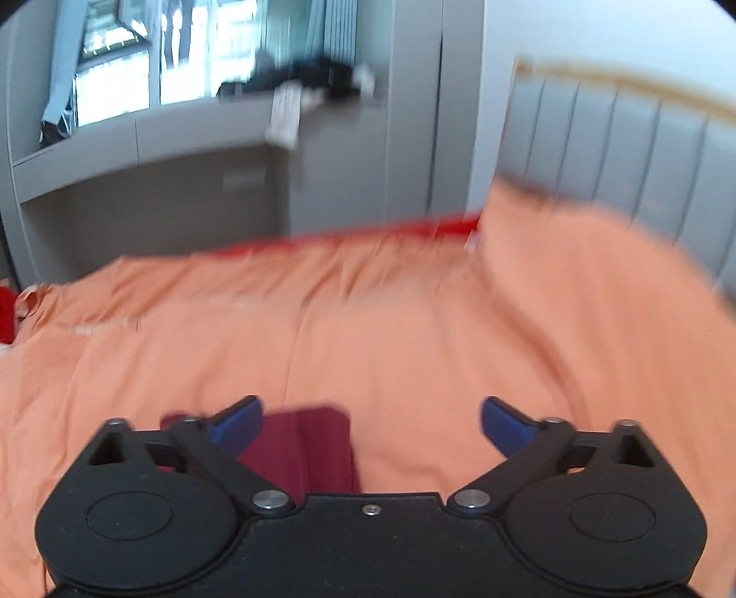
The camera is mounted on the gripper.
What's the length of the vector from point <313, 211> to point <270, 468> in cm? 145.6 cm
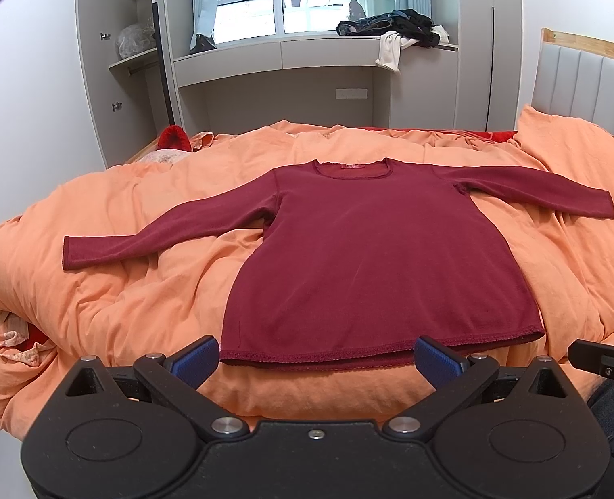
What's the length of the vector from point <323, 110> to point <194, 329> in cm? 233.9 cm
